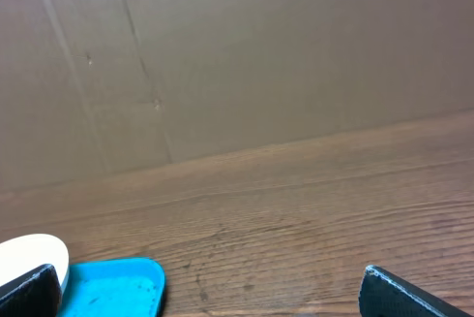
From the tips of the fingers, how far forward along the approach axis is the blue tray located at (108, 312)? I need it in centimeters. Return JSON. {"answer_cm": 16.4}
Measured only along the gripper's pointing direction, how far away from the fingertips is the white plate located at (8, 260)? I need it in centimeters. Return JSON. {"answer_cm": 25.3}
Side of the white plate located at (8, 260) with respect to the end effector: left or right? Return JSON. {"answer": "left"}
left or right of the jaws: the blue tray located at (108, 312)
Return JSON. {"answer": "left"}
